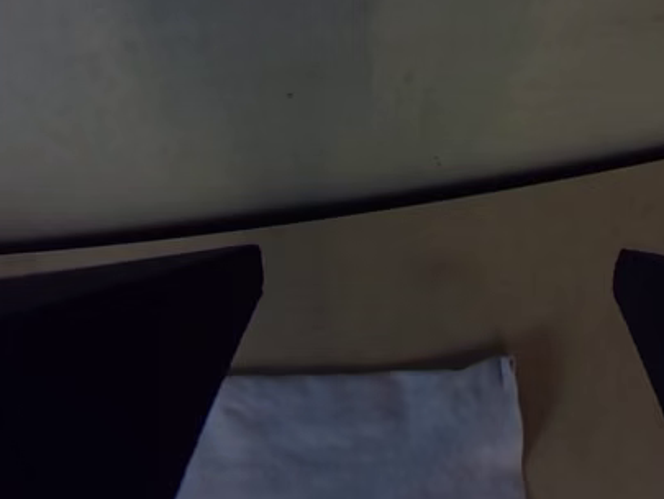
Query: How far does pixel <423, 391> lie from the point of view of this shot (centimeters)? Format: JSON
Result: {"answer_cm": 27.2}
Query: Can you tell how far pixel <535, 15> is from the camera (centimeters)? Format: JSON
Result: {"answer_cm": 19.6}
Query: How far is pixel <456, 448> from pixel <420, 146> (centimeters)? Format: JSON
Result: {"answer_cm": 15.5}
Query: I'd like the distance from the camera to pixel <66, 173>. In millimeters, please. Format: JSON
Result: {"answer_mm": 313}
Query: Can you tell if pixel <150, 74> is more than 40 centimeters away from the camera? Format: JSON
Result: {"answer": false}
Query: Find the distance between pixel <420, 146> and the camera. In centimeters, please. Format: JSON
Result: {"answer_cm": 28.4}
